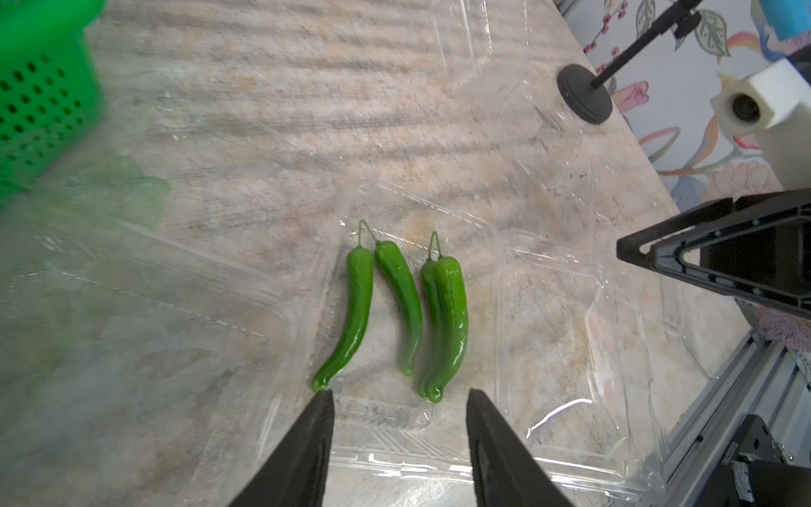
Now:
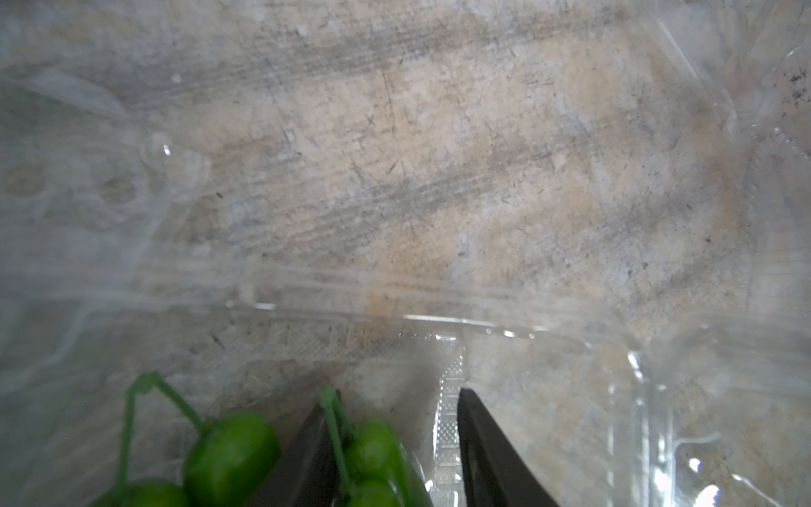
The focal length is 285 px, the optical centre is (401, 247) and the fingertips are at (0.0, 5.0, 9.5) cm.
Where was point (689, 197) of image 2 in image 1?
[535, 218]
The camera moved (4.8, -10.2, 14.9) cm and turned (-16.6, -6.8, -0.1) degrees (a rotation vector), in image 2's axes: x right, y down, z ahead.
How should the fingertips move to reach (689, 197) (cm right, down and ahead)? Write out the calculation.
Match in image 1: (535, 218)
Lens distortion: small
With the camera's turn undone = (535, 218) rotated by (16.6, 6.8, 0.1) degrees = (592, 124)
Parallax in x = 592 - 689 = -97 px
Pixels from centre = 592 - 401 = 191 px
Depth = (focal length * move right - pixels from centre * move ahead) / parallax = (285 * 4.8 - 191 * 14.9) / (-97) = (1368 - 2845.9) / (-97) = -1477.9 / (-97) = 15.2 cm
Right of the camera: about 15.4 cm
Down from the camera: about -2.5 cm
Offset = (right, down, depth) - fingertips = (15.4, -2.5, 15.2) - (0.0, 5.0, 9.5) = (15.4, -7.5, 5.7) cm
Between the fingers? no
